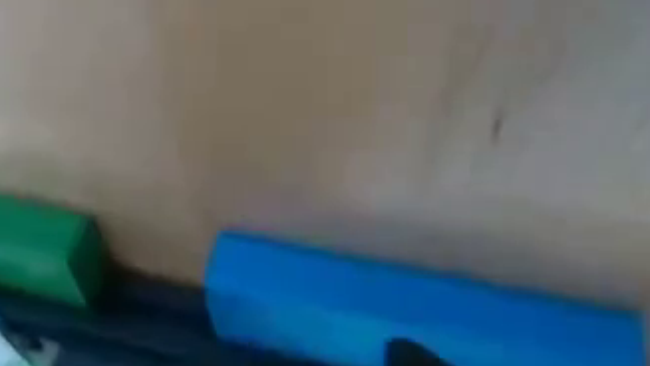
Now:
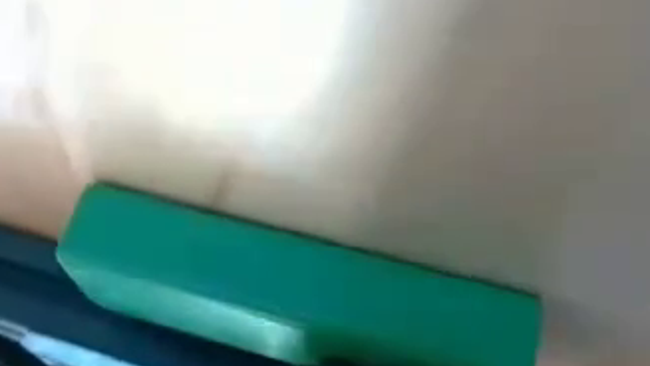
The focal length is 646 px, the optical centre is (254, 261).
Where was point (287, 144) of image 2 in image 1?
out of view
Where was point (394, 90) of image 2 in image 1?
out of view
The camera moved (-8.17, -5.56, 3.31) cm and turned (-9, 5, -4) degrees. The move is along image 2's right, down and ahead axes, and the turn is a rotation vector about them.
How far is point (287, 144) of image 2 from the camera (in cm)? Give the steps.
Same point in image 1: out of view, so can't triangulate
Depth by eye: about 7.5 cm
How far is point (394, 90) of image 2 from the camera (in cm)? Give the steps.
Same point in image 1: out of view, so can't triangulate
Depth by eye: about 6.1 cm
